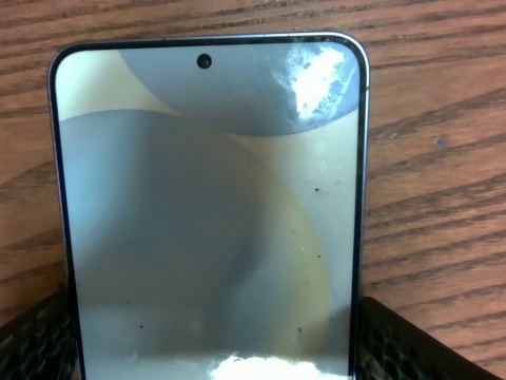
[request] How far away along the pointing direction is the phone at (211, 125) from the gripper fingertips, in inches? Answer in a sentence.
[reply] Ignoring sideways offset, the phone at (211, 125) is ahead of the fingertips along the tool axis by 0.3 in.
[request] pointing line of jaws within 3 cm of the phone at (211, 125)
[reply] no
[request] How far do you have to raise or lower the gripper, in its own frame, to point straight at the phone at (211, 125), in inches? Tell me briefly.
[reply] Go 2.0 in up.
